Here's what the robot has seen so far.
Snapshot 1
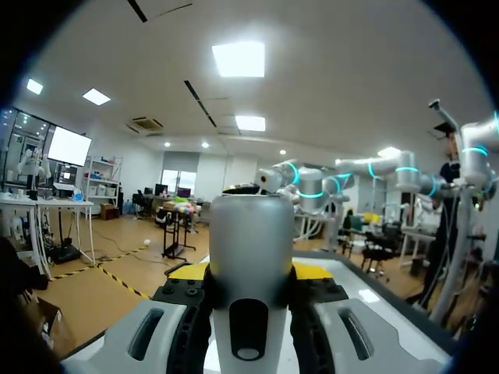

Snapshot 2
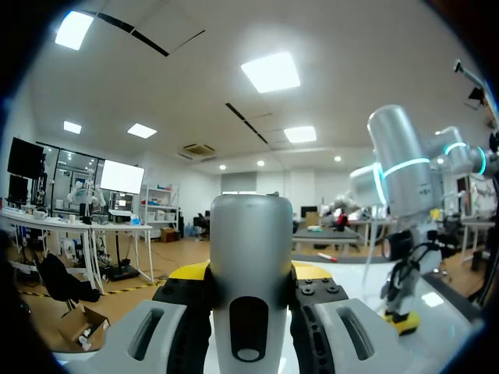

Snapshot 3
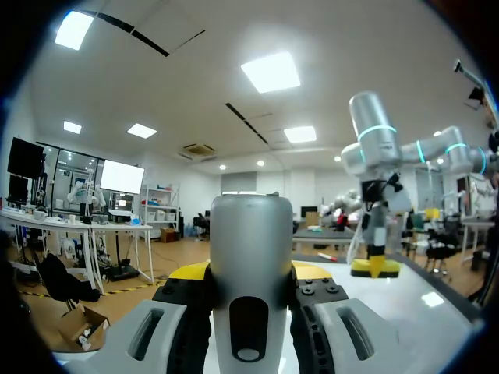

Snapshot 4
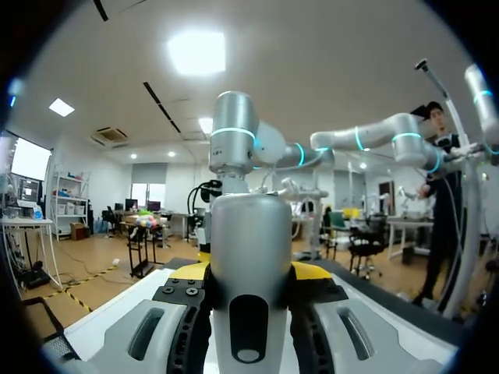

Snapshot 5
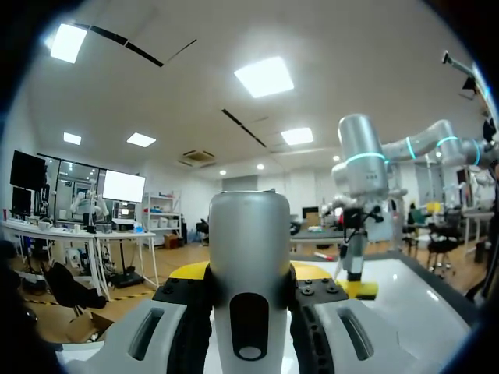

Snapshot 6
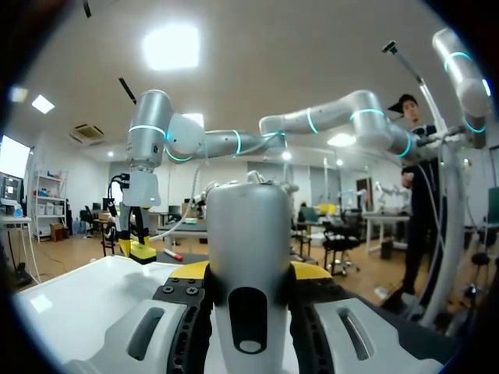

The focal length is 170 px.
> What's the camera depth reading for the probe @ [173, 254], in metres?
about 0.52 metres
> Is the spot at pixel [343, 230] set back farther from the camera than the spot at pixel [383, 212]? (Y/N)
N
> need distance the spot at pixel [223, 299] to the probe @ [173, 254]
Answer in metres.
about 0.55 metres
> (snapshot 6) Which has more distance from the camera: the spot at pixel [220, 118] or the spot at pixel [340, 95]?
the spot at pixel [220, 118]
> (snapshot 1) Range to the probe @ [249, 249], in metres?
about 0.08 metres
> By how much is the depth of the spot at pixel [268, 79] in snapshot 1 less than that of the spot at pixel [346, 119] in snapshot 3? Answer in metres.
0.56 metres
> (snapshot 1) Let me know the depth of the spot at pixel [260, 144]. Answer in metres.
about 4.29 metres
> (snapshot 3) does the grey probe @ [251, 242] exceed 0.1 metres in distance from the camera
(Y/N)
N
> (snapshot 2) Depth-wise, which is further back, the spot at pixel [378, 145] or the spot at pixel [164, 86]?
the spot at pixel [164, 86]
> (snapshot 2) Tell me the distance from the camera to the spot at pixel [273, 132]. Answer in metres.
about 3.31 metres
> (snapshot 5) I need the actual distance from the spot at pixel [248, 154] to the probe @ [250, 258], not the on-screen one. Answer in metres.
about 4.42 metres
